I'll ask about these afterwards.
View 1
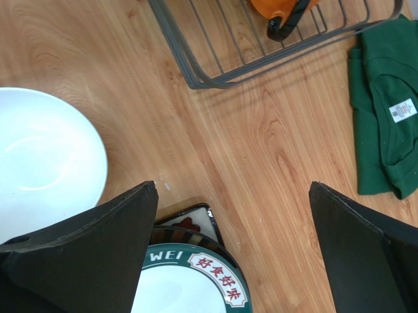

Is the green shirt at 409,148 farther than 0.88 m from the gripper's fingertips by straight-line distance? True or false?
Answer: false
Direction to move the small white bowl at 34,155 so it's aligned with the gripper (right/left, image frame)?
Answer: right
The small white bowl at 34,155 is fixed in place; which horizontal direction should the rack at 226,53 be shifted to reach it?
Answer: left
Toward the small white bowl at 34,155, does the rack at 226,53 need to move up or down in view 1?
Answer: down
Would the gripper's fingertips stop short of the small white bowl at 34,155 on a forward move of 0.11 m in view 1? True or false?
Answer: false
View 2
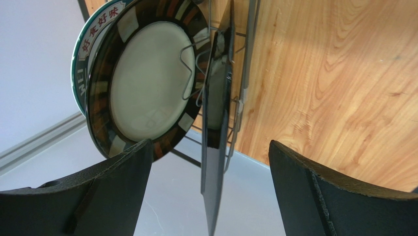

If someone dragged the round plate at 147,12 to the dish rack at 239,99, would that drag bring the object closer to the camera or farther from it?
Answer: farther
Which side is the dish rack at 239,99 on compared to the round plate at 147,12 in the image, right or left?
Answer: right
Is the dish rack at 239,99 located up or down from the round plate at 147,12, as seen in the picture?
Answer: down
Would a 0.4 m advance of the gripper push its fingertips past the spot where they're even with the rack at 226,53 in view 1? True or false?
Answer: true
